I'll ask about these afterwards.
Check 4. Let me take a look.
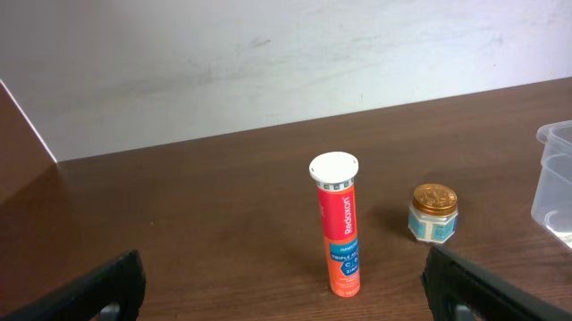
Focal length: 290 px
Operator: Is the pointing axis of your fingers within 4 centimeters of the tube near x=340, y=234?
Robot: No.
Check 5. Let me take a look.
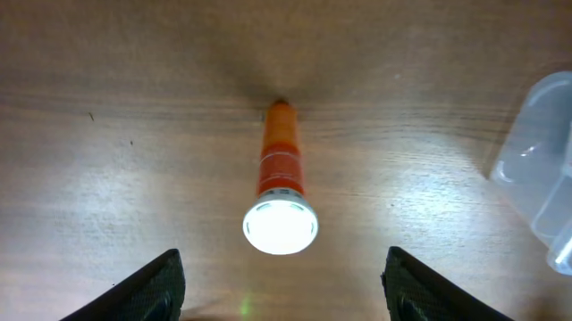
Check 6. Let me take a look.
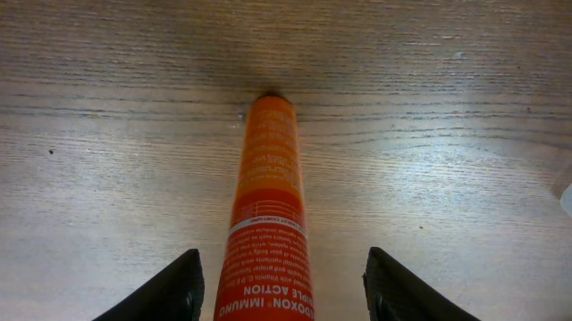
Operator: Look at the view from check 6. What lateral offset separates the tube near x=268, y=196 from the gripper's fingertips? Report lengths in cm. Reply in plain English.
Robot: 0.5 centimeters left.
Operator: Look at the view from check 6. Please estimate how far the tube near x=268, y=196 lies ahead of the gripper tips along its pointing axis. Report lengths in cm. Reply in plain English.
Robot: Approximately 0.9 centimeters.
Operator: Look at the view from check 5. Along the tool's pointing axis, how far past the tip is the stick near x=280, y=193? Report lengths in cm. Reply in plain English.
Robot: Something like 4.5 centimeters.
